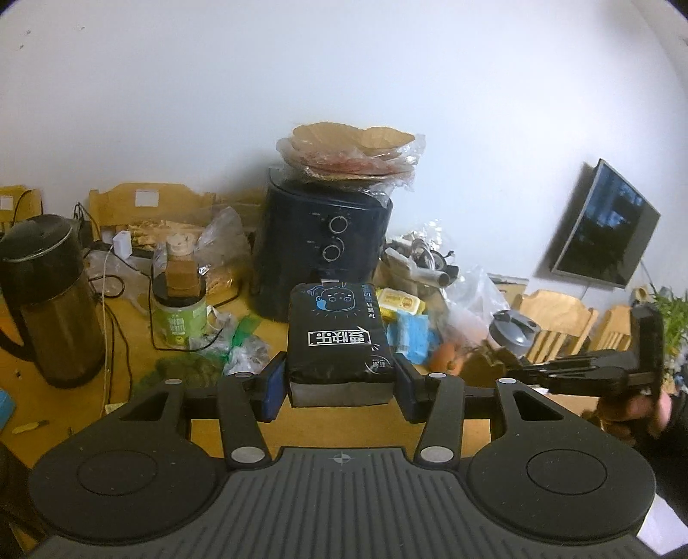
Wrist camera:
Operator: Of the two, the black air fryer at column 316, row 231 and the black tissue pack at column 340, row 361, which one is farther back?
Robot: the black air fryer
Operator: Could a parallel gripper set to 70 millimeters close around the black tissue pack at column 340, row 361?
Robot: yes
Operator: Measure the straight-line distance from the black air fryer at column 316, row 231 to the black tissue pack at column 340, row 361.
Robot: 413 millimeters
